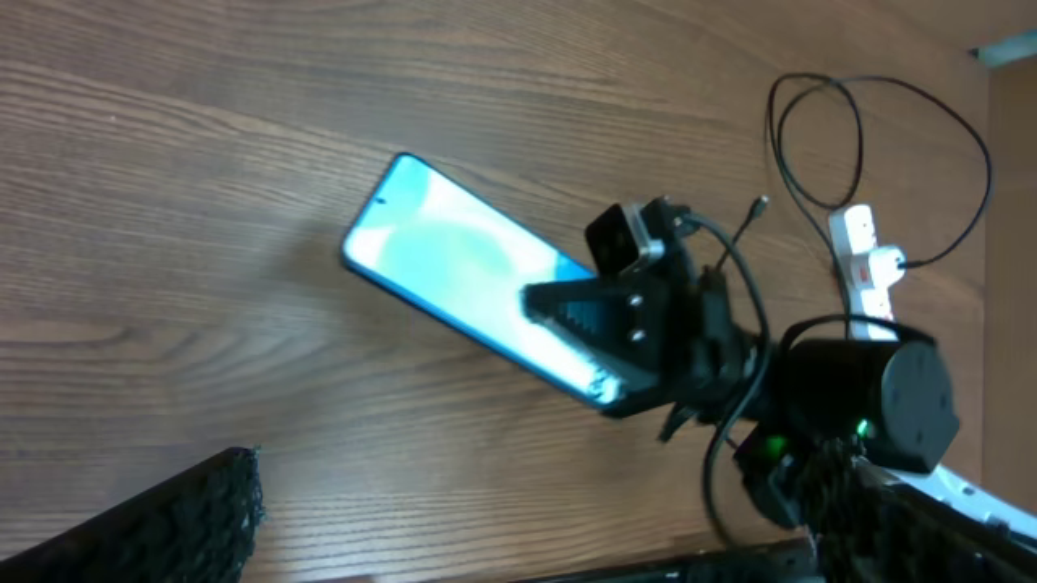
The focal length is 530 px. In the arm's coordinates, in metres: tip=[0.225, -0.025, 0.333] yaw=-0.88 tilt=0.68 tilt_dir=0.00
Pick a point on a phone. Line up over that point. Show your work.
Phone: pixel (433, 245)
Where the gripper would land: (313, 354)
Error right in the image ≈ 0.033 m
Error up in the image ≈ 0.064 m
Image right, in the arm's axes = (cos(yaw), sin(yaw)) = (cos(-0.88), sin(-0.88)) = (0.637, -0.771)
Image up, in the arm's axes = (-sin(yaw), cos(yaw)) = (0.771, 0.637)
Move = error right · image right + error up · image up = 0.033 · (0.637, -0.771) + 0.064 · (0.771, 0.637) = (0.070, 0.015) m
Goal = tip + move = (0.225, -0.025) + (0.070, 0.015) = (0.295, -0.010) m
Length of the move = √(0.070² + 0.015²) = 0.072 m
Lined up to begin with (within 0.02 m)? 0.072 ≥ 0.02, so no
